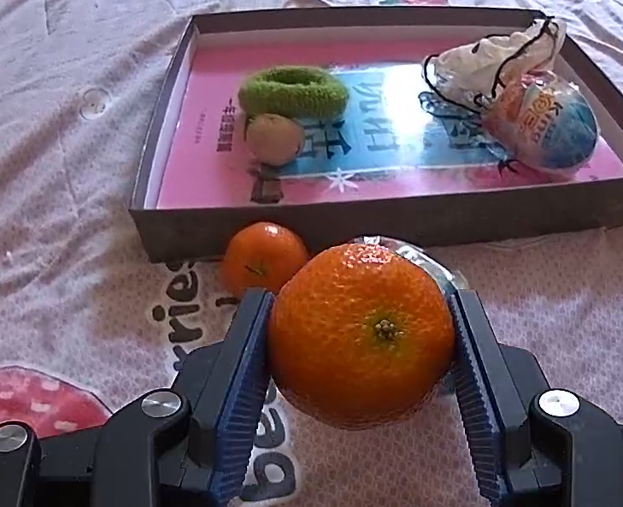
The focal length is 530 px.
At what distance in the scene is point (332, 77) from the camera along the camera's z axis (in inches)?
13.35

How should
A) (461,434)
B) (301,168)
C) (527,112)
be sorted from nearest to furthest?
(461,434) → (527,112) → (301,168)

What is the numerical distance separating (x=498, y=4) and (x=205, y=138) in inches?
13.41

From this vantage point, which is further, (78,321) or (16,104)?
(16,104)

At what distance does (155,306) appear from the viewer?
0.247 meters

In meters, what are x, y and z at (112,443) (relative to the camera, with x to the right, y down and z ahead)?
(-0.031, 0.030, 0.075)

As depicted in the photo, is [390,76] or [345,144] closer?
[345,144]

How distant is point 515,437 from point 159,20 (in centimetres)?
46.7

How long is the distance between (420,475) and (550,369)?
0.074 meters

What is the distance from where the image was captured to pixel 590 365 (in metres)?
0.212

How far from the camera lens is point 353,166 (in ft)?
1.006

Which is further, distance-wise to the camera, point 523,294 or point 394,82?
point 394,82

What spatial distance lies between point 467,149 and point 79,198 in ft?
0.785

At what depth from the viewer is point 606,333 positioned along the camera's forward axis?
0.223 meters

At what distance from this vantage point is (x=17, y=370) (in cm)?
21.5

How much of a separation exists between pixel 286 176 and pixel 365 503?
0.609ft

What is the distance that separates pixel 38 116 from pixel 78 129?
40mm

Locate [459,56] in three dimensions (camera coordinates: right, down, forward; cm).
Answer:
(9.3, -12.3, 30.7)

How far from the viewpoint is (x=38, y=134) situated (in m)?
0.324

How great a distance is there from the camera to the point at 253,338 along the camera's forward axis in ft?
0.342

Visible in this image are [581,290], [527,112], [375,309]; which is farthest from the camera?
[527,112]

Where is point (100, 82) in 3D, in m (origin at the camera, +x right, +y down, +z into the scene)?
(-0.163, -0.122, 0.362)

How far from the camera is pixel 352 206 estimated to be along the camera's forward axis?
0.807 feet
